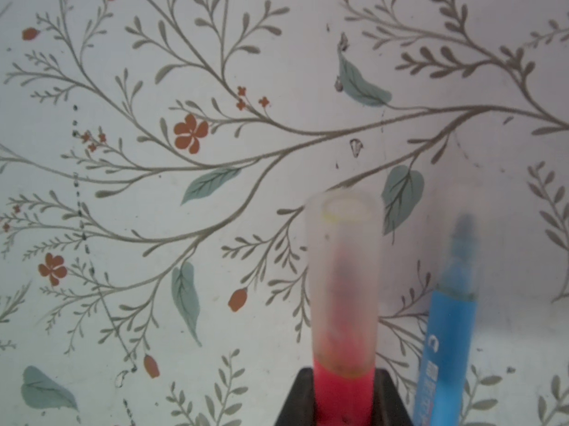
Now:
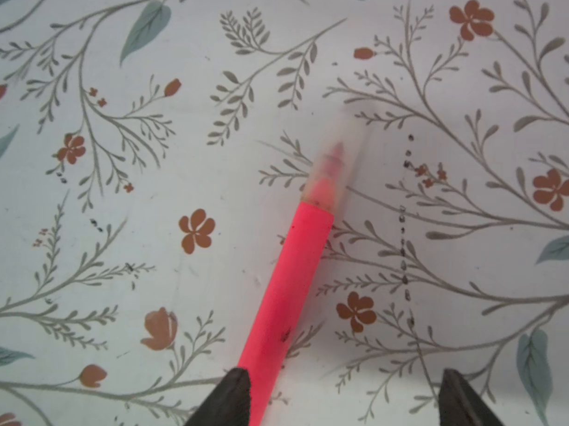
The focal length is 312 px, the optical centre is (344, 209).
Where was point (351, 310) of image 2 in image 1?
[48, 268]
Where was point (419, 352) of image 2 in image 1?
[100, 295]
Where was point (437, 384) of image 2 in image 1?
[116, 318]
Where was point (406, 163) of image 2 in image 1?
[74, 133]
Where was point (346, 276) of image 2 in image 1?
[41, 240]
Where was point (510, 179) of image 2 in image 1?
[156, 130]
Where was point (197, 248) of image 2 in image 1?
out of view
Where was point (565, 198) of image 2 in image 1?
[201, 140]
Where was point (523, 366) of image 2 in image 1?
[176, 294]
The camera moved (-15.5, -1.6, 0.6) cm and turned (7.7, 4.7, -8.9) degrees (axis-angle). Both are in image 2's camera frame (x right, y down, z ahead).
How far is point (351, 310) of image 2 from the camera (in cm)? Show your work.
In image 1: (48, 268)
Lens distortion: small, but non-square pixels can throw off triangulation
Estimated depth ≈ 12.3 cm
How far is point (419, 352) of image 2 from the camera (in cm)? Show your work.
In image 1: (100, 295)
Lens distortion: small, but non-square pixels can throw off triangulation
Estimated depth ≈ 11.9 cm
